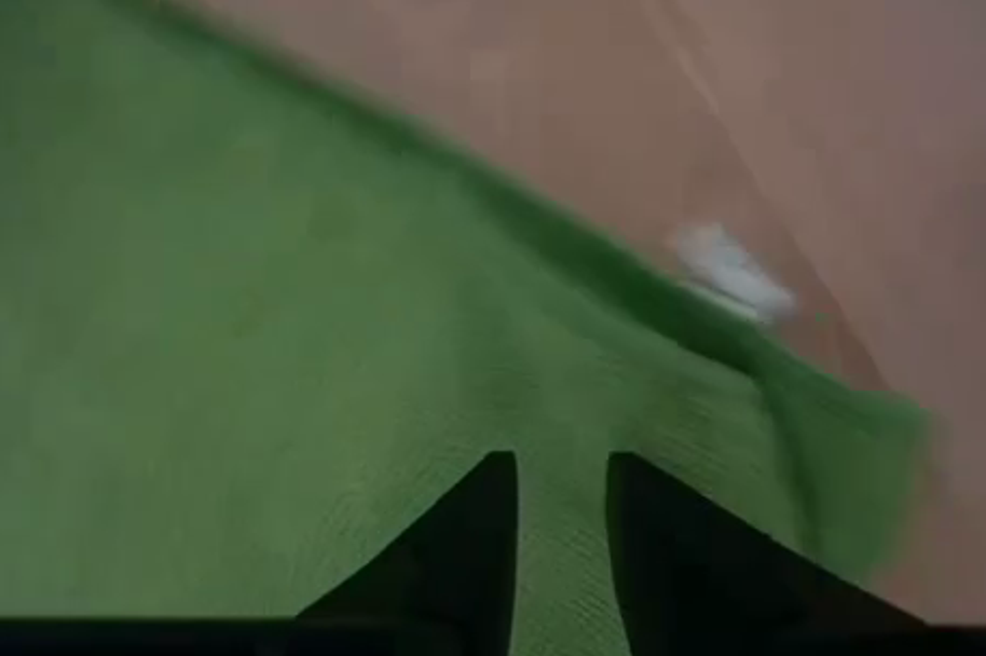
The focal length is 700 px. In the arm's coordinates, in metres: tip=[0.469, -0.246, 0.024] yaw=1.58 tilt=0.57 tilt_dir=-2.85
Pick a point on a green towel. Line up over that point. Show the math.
Green towel: at (199, 311)
Where the gripper would land: (583, 496)
Offset right in the picture ≈ -0.077 m
Offset up in the picture ≈ 0.038 m
Picture right, in the arm's axes = (cos(yaw), sin(yaw)) = (cos(1.58), sin(1.58)) = (-0.009, 1.000)
Picture up, in the arm's axes = (-sin(yaw), cos(yaw)) = (-1.000, -0.009)
Move = offset right · picture right + offset up · picture up = -0.077 · (-0.009, 1.000) + 0.038 · (-1.000, -0.009) = (-0.037, -0.077) m
New position = tip + move = (0.469, -0.246) + (-0.037, -0.077) = (0.432, -0.323) m
Distance to move = √((-0.037)² + (-0.077)²) = 0.085 m
Lined up already (within 0.02 m)? 0.085 ≥ 0.02, so no
